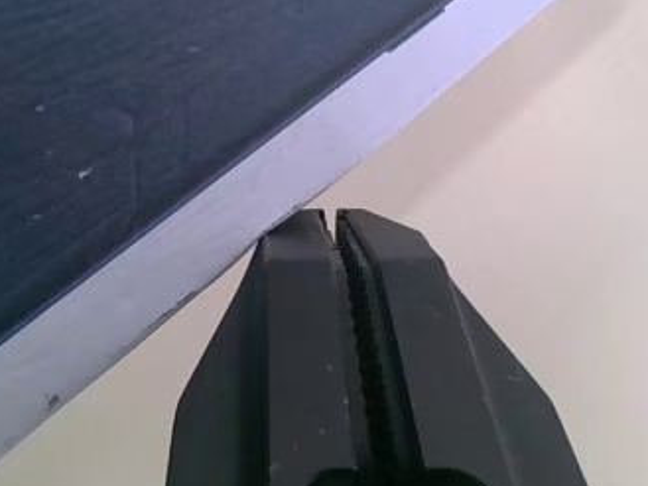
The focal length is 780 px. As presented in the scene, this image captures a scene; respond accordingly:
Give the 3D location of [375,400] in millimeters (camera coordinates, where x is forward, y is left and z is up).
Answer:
(69, -4, -13)

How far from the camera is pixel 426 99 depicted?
0.102m

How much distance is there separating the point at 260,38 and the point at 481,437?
2.11 inches

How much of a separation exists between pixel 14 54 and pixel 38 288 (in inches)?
1.02

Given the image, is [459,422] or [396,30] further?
[396,30]

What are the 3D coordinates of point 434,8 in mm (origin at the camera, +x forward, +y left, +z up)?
(103, -15, 31)

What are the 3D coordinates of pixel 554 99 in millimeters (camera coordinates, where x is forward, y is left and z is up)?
(174, -51, 32)

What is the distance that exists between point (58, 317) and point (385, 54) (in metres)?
0.052

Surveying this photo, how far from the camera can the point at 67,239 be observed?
8.2 centimetres

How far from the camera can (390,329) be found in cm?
7.3

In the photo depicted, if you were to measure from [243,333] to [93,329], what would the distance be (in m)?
0.017

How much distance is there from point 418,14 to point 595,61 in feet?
0.304

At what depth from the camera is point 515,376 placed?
7.3 cm

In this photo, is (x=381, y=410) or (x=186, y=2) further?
(x=186, y=2)

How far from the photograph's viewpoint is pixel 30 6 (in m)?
0.083

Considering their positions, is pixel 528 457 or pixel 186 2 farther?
pixel 186 2

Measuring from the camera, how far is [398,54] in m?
0.100

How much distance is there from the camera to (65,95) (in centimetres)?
8.3

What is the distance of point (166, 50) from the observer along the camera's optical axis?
0.088 metres

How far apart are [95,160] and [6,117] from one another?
1.0cm

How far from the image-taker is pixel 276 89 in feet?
0.305
